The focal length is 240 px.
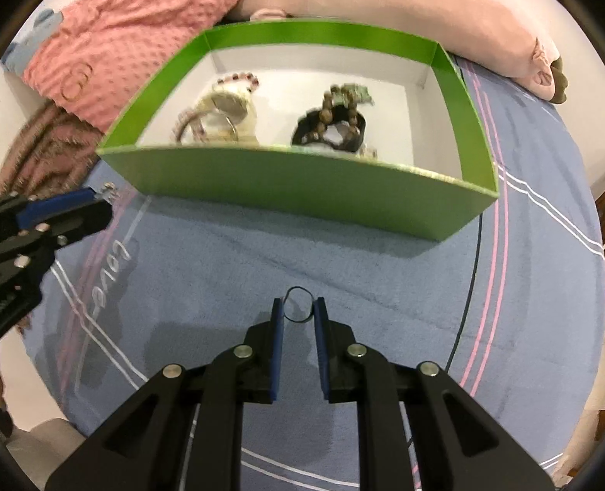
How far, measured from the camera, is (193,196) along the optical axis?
17.8 cm

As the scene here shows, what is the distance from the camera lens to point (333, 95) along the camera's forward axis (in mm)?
173

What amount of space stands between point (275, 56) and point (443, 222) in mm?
259

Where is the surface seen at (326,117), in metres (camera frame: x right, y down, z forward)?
(0.020, -0.107, 0.177)

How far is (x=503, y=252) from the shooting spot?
0.153 meters

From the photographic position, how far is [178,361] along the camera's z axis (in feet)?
0.473

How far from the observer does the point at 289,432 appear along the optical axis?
125 millimetres

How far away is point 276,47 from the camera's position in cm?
20.5

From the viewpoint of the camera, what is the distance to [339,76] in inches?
8.83

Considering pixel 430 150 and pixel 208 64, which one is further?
pixel 208 64

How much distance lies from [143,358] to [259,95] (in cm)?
27.9

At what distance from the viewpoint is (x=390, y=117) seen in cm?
20.0

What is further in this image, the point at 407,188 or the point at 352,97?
the point at 352,97

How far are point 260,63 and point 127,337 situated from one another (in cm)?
33.1

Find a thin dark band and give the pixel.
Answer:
(298, 308)

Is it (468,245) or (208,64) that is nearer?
(468,245)

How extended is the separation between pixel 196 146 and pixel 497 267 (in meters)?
0.234

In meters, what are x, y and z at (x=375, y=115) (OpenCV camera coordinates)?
(0.072, -0.127, 0.201)
